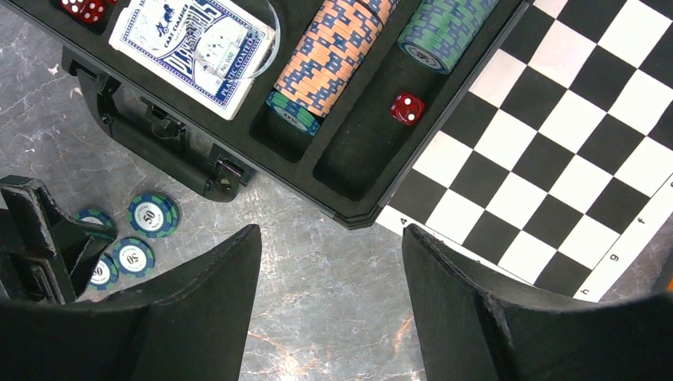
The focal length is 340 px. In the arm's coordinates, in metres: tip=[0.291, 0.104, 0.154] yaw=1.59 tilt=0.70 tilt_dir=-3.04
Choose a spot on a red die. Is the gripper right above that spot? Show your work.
Red die: pixel (407, 107)
Going straight down, the gripper lands at: (342, 187)
Error right in the picture ≈ 0.044 m
Error up in the picture ≈ 0.056 m
Picture right, in the arm's axes = (cos(yaw), sin(yaw)) = (cos(1.59), sin(1.59)) = (-0.019, 1.000)
Picture up, in the arm's axes = (-sin(yaw), cos(yaw)) = (-1.000, -0.019)
Move = error right * picture right + error up * picture up = 0.044 * (-0.019, 1.000) + 0.056 * (-1.000, -0.019) = (-0.057, 0.043) m
New position = tip + move = (0.291, 0.104) + (-0.057, 0.043) = (0.234, 0.147) m
Length of the move = sqrt((-0.057)^2 + 0.043^2) = 0.071 m
Lined up (within 0.02 m)? 0.071 >= 0.02, so no
